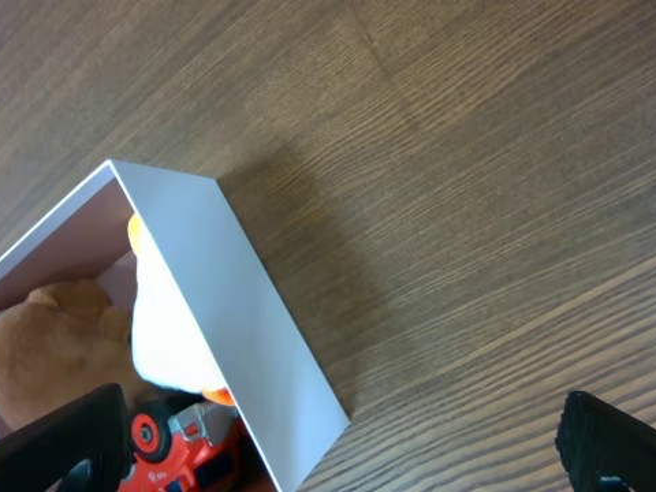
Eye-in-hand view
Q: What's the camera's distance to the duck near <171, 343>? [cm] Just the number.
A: 25.1
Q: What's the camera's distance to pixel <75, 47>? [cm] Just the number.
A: 36.7
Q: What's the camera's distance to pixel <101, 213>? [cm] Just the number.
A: 27.6
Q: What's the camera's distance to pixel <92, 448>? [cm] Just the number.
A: 8.4
